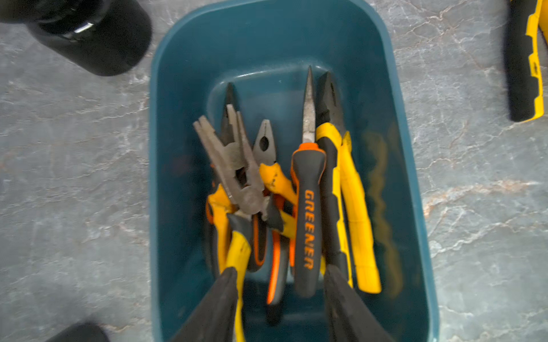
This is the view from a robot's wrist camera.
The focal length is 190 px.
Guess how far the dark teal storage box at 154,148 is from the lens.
5.0 in, roughly.
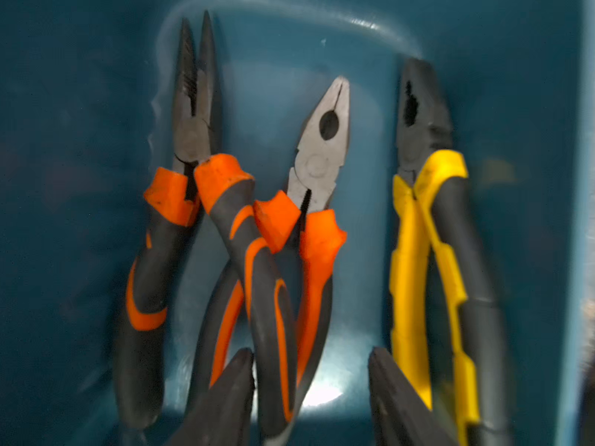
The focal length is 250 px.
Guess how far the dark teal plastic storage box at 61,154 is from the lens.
2.9 in, roughly.
